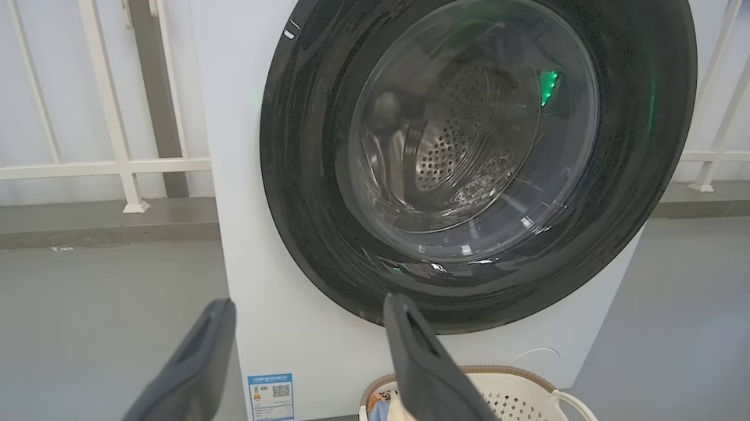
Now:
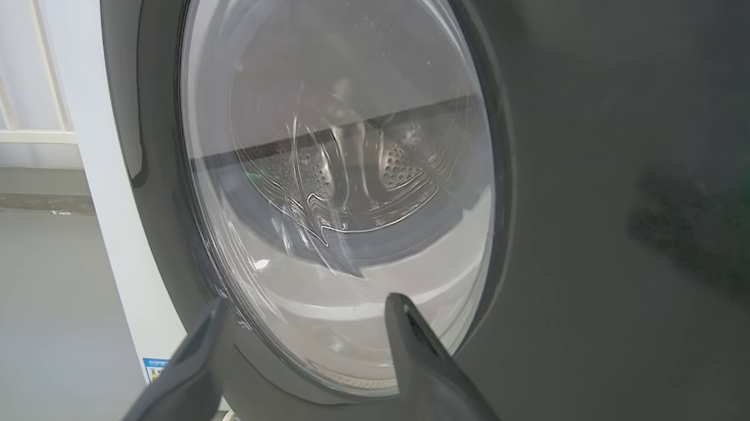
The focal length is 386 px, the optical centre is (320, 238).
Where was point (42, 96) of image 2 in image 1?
[32, 128]
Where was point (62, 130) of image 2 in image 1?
[56, 162]
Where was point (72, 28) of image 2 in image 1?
[218, 54]
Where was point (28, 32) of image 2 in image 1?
[16, 62]
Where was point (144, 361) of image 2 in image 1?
[248, 380]
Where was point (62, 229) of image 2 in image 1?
[68, 266]
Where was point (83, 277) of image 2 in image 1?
[113, 312]
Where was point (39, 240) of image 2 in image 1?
[47, 281]
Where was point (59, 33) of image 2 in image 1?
[204, 60]
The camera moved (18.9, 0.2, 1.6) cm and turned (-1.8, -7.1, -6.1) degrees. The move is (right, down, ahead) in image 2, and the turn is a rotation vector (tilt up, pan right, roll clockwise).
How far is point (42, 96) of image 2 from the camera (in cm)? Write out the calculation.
Match in image 1: (32, 128)
Lens distortion: small
With the camera's turn undone = (32, 128) rotated by (1.8, 7.1, 6.1) degrees = (111, 98)
Shift in x = 111 - 42 = 69 px
Pixels from centre = 111 - 320 = -209 px
Depth = (focal length * move right - pixels from centre * move ahead) / shift = (386 * 18.9 - (-209) * 1.6) / 69 = (7295.4 - (-334.4)) / 69 = 7629.8 / 69 = 110.6 cm
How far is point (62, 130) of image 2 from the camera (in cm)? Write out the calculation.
Match in image 1: (56, 162)
Lens distortion: small
With the camera's turn undone = (56, 162) rotated by (1.8, 7.1, 6.1) degrees = (129, 132)
Shift in x = 129 - 62 = 67 px
Pixels from centre = 129 - 320 = -191 px
Depth = (focal length * move right - pixels from centre * move ahead) / shift = (386 * 18.9 - (-191) * 1.6) / 67 = (7295.4 - (-305.6)) / 67 = 7601 / 67 = 113.4 cm
